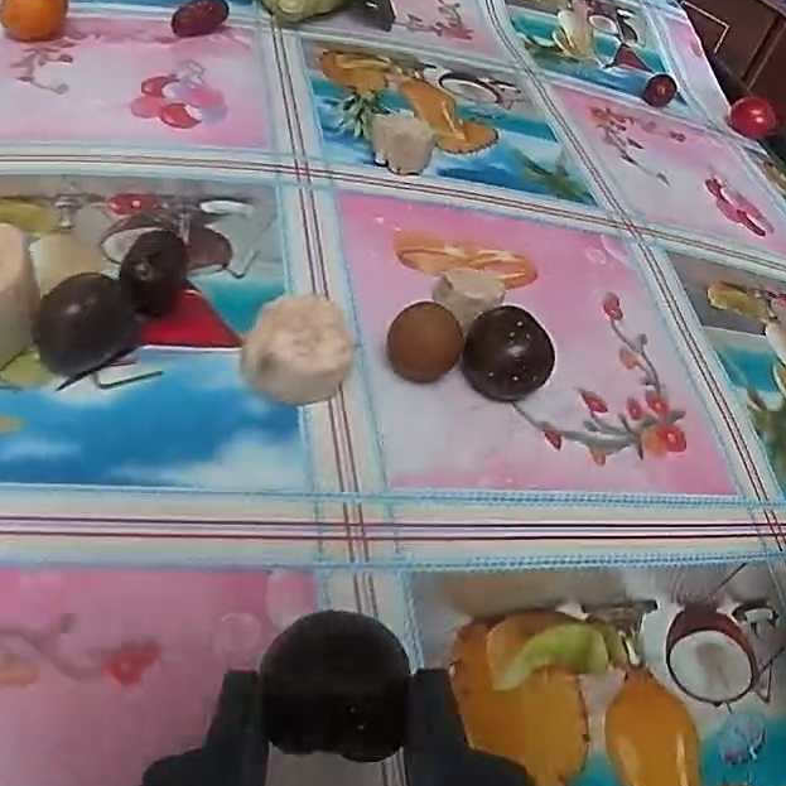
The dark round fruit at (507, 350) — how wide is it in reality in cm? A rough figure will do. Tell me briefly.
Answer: The dark round fruit at (507, 350): about 3 cm.
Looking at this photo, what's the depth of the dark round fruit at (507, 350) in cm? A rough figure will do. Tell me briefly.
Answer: Depth: 21 cm.
